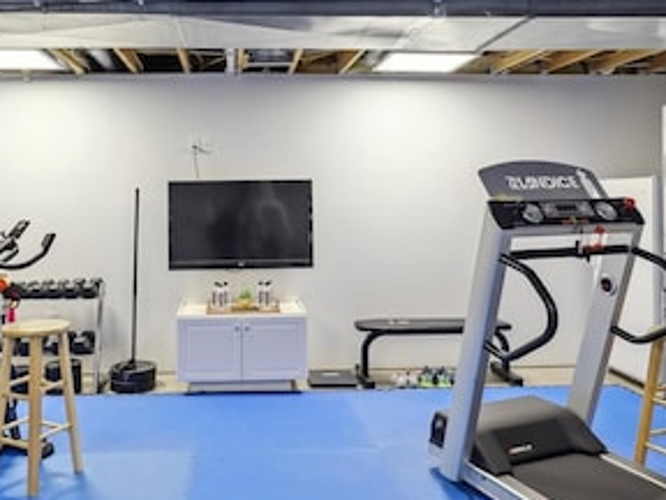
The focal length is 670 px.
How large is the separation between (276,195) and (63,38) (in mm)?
2460

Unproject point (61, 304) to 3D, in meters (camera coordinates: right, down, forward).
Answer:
(-2.40, 0.47, 5.66)

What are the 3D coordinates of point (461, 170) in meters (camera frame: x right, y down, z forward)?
(1.13, -0.74, 6.17)

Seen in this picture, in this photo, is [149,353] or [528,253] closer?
[528,253]

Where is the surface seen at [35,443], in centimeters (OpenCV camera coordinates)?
(-157, 101, 343)

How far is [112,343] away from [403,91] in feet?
11.3

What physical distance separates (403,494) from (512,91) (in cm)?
395

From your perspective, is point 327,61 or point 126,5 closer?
point 126,5

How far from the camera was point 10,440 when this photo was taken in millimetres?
3695

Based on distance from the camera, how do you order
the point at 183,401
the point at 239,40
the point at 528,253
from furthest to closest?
1. the point at 183,401
2. the point at 239,40
3. the point at 528,253

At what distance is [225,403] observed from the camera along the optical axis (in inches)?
198

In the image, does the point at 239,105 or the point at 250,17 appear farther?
the point at 239,105

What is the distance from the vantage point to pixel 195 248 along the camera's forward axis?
5742 mm

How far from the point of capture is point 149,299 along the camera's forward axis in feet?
19.0

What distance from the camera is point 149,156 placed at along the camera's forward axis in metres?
5.74

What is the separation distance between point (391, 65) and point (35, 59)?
9.10ft

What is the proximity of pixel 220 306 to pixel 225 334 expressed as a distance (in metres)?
0.35

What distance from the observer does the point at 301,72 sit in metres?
5.97

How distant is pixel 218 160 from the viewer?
19.2 feet

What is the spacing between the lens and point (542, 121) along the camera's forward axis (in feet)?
20.6

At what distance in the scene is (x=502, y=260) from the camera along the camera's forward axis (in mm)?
3495

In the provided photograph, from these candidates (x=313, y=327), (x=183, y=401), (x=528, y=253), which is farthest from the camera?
(x=313, y=327)

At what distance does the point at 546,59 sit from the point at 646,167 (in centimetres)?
150
